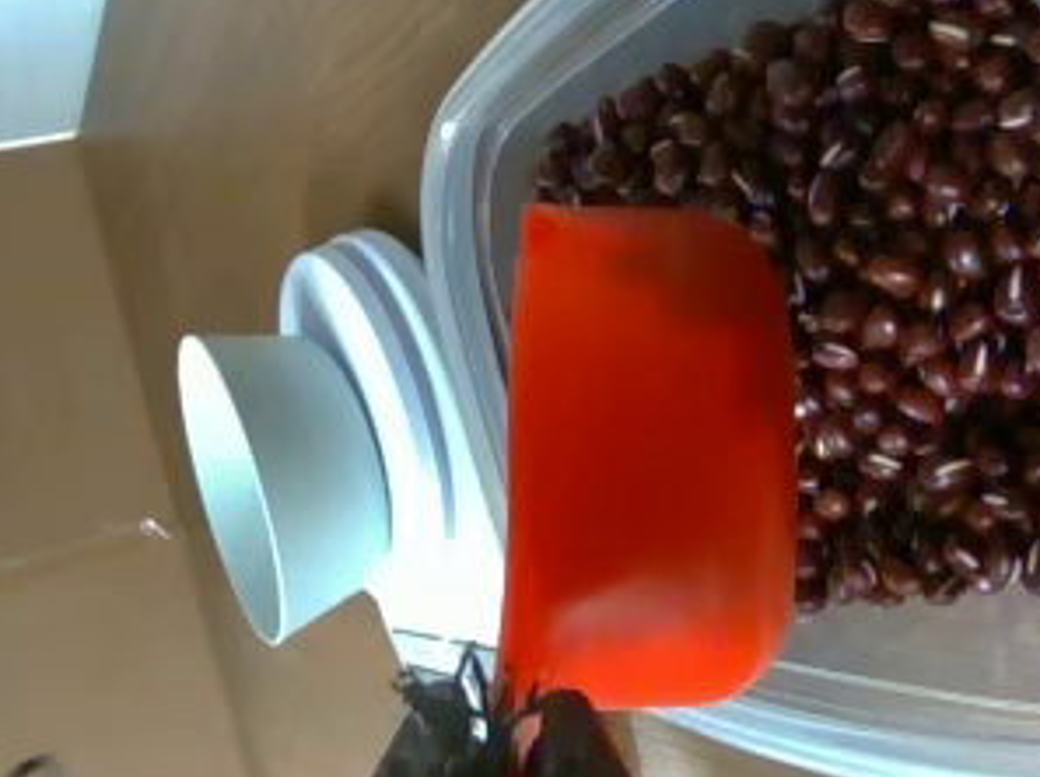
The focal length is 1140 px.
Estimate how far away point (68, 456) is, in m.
1.163
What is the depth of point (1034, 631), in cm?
16.4
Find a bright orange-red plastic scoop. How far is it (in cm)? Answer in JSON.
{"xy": [653, 376], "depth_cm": 12.0}
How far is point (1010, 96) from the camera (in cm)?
15.1
